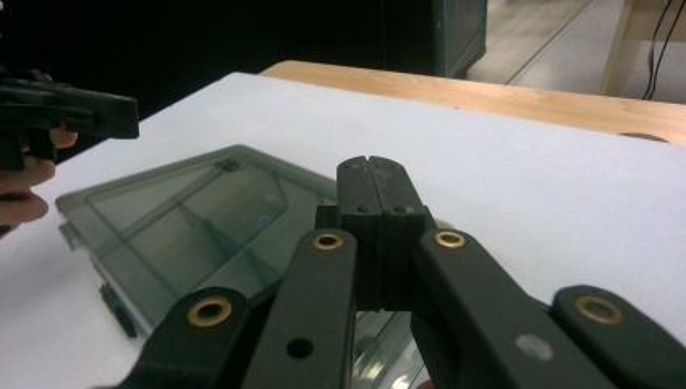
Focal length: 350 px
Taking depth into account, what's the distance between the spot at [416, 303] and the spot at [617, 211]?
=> 212 millimeters.
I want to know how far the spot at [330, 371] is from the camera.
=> 45 millimeters.
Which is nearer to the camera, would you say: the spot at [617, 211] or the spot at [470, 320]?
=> The spot at [470, 320].
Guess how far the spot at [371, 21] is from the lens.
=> 1283 millimeters.
